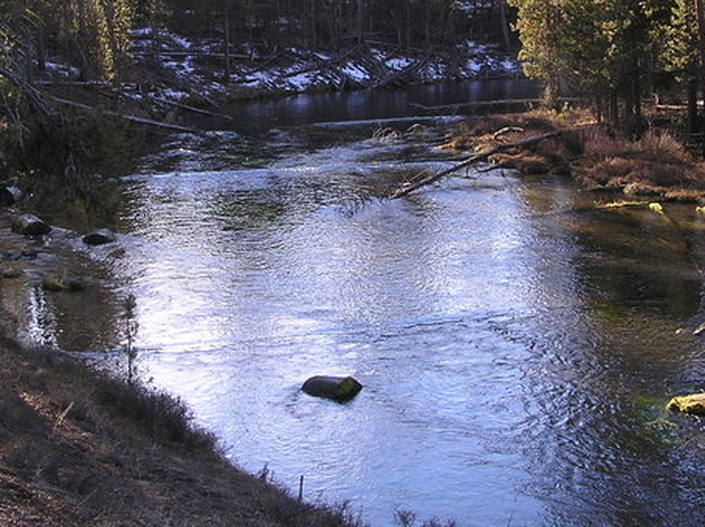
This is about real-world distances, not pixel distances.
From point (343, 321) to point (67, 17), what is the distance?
333 inches

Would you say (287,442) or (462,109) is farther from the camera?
(462,109)

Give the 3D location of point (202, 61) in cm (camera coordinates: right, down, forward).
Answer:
(-1125, -1518, 6625)

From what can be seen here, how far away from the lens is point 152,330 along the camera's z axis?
16376 millimetres

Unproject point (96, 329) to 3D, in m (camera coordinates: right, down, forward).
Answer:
(-4.56, 1.15, 16.36)

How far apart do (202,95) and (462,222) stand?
121 feet

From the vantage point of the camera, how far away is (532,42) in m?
40.4

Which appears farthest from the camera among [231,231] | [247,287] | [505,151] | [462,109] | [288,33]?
[288,33]

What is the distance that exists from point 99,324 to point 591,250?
1143 cm

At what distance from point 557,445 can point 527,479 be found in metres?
1.03

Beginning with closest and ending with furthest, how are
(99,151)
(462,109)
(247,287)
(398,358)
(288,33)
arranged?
(99,151) < (398,358) < (247,287) < (462,109) < (288,33)

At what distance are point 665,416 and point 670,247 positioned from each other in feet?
32.4

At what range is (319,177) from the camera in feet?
104

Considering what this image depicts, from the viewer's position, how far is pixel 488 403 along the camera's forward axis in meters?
13.0

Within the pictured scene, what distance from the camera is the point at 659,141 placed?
99.7 ft

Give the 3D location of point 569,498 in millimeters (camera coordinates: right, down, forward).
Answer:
(2493, 2676, 10321)

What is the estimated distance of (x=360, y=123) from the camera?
152 ft

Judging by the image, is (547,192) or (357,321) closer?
(357,321)

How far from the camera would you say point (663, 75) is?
114 ft

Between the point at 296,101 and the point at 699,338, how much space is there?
48.6 m

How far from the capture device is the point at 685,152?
96.9 ft

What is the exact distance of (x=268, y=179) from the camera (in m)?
31.7

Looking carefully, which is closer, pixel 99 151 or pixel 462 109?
pixel 99 151
